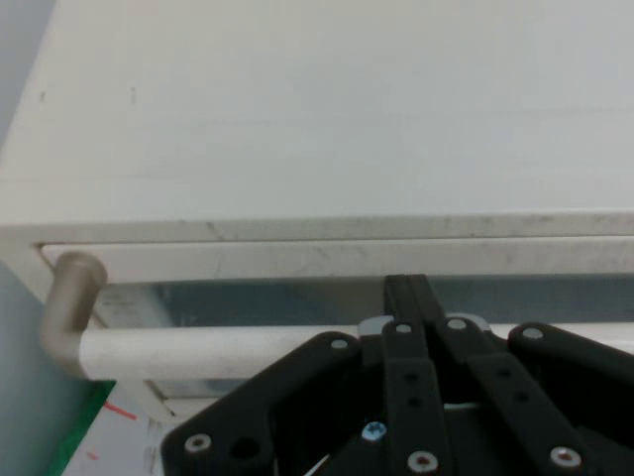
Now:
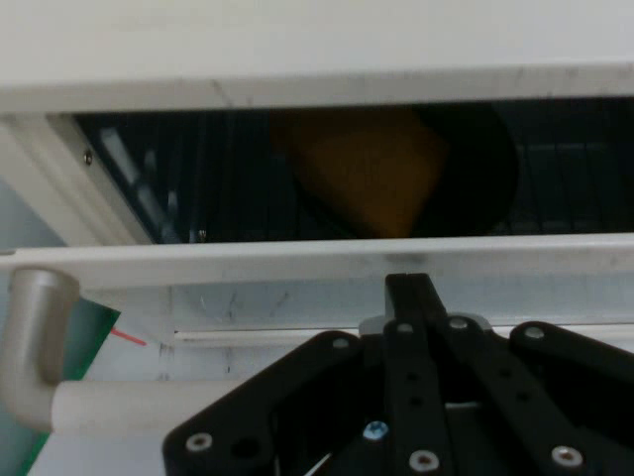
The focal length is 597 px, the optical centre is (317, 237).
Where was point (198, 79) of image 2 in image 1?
[196, 221]
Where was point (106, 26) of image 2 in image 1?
[122, 174]
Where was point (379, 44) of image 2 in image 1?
[340, 195]
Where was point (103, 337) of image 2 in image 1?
[95, 411]
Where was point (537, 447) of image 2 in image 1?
on the gripper
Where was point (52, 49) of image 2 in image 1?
[78, 193]
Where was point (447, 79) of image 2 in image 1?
[393, 224]
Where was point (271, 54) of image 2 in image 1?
[255, 201]
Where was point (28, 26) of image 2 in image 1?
[58, 172]
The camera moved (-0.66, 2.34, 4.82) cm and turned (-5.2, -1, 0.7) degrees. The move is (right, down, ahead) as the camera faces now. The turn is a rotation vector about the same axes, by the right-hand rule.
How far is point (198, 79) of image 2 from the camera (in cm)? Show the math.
Same point in image 1: (196, 221)
Lens distortion: small
With the camera's turn undone = (196, 221) rotated by (5.2, 1, -0.7) degrees = (206, 168)
Parallax in y = 168 - 79 = 89 px
Pixels from centre = 168 - 237 = -69 px
Depth = (focal length * move down - pixels from centre * move ahead) / parallax = (597 * 2.34 - (-69) * 4.82) / 89 = (1396.98 - (-332.58)) / 89 = 1729.56 / 89 = 19.4 cm
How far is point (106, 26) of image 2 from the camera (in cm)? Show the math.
Same point in image 1: (122, 174)
Lens distortion: small
With the camera's turn undone = (122, 174) rotated by (5.2, 1, -0.7) degrees = (130, 121)
Parallax in y = 121 - 26 = 95 px
Pixels from centre = 121 - 237 = -116 px
Depth = (focal length * move down - pixels from centre * move ahead) / parallax = (597 * 2.34 - (-116) * 4.82) / 95 = (1396.98 - (-559.12)) / 95 = 1956.1 / 95 = 20.6 cm
